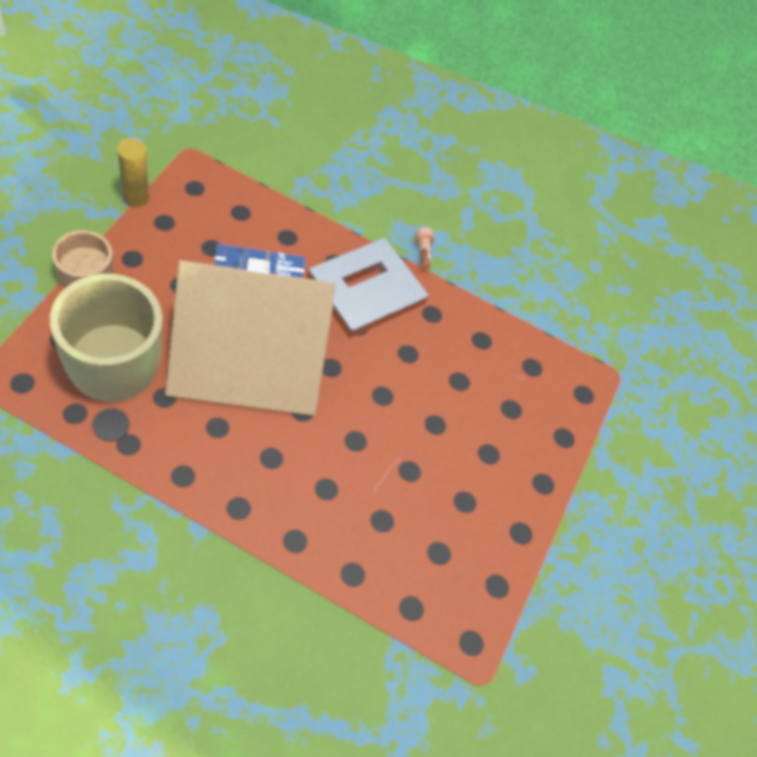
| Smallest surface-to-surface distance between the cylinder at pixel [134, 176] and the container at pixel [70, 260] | 4.8 cm |
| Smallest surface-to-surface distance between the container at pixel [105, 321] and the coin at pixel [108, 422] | 0.5 cm |
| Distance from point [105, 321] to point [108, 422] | 7.3 cm |
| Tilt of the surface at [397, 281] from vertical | 90 deg |
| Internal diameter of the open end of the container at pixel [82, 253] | 3.5 cm |
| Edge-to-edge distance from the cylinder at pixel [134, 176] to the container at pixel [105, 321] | 10.3 cm |
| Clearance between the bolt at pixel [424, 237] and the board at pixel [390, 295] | 1.2 cm |
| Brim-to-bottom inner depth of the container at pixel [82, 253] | 1.6 cm |
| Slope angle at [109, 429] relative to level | 0 deg |
